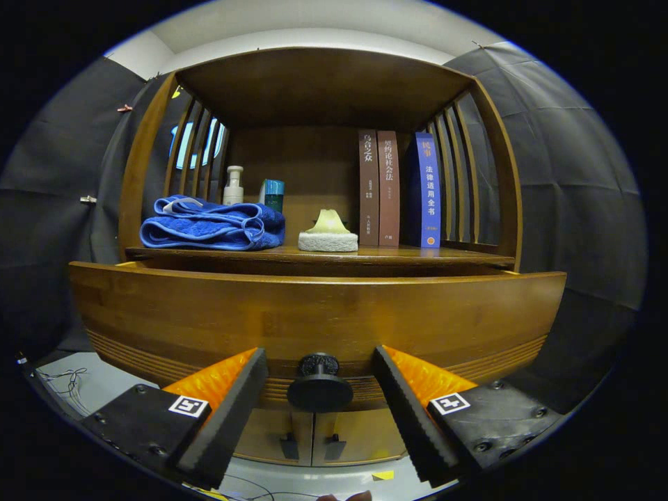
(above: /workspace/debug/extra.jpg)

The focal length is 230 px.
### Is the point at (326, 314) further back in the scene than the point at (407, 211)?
Nope.

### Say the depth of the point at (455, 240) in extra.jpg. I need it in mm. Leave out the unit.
421

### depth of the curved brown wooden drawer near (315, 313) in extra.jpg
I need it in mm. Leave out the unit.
135

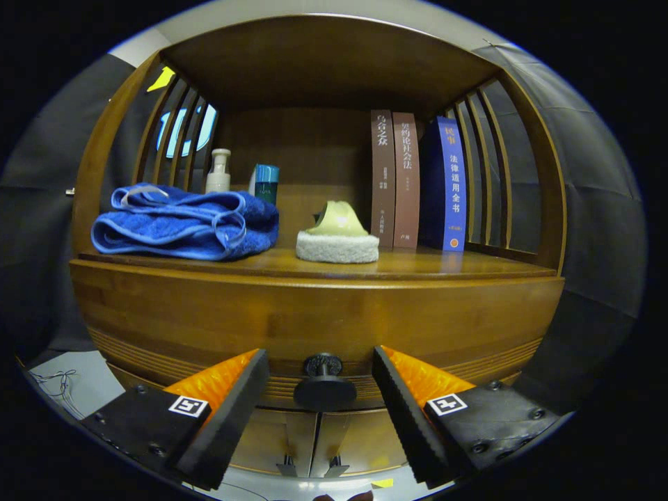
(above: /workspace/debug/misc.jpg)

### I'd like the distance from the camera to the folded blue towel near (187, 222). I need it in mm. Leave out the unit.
151

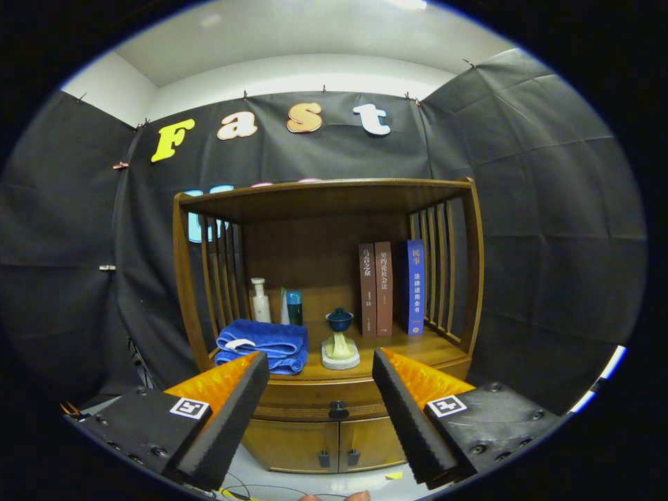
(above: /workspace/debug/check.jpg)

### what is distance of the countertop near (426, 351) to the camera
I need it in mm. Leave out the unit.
411

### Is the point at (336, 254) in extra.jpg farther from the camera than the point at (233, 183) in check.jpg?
Nope.

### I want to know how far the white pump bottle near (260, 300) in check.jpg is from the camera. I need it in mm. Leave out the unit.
548

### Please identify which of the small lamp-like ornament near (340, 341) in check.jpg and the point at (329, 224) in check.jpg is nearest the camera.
small lamp-like ornament near (340, 341) in check.jpg

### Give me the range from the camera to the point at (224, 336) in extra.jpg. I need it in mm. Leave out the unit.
131

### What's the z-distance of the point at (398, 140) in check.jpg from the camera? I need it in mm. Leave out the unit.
1078

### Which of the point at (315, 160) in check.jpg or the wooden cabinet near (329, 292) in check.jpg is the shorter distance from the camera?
wooden cabinet near (329, 292) in check.jpg

